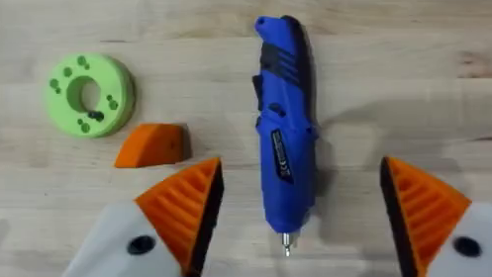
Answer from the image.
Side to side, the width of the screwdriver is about 2 inches.
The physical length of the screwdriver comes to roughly 8 inches.
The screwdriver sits 13 inches from the camera.
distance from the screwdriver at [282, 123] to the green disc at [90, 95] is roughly 9 inches
